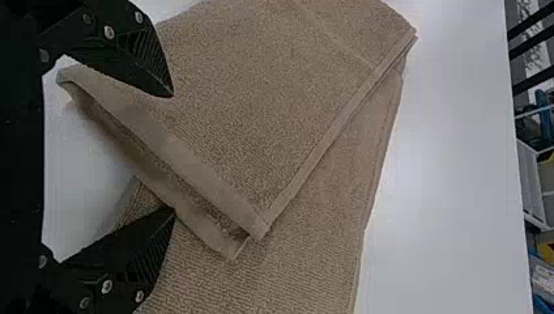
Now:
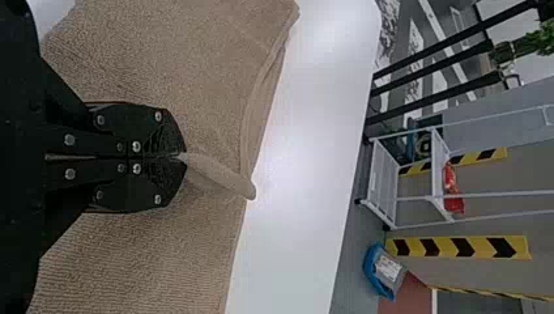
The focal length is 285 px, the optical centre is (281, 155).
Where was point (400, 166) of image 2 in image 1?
[537, 152]
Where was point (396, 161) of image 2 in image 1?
[531, 147]
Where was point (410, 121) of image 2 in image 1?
[540, 94]
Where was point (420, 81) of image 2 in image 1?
[543, 44]
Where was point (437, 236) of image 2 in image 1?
out of view
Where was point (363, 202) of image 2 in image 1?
hidden
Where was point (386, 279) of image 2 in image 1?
[550, 295]
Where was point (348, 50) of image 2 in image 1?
[472, 39]
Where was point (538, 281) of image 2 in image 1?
out of view
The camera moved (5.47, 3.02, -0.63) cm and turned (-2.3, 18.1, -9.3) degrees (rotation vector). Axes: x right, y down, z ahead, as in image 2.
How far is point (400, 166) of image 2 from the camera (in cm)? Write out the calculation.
Same point in image 1: (537, 152)
Lens distortion: small
Without the rotation = (537, 152) rotated by (2.3, -18.1, 9.3) degrees = (406, 169)
Parallax in x = 406 - 400 = 6 px, too small to triangulate
Estimated depth ≈ 235.5 cm
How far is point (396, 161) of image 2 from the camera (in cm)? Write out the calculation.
Same point in image 1: (531, 147)
Lens distortion: small
Without the rotation = (531, 147) rotated by (2.3, -18.1, 9.3) degrees = (402, 165)
Parallax in x = 402 - 396 = 6 px, too small to triangulate
Estimated depth ≈ 241.9 cm
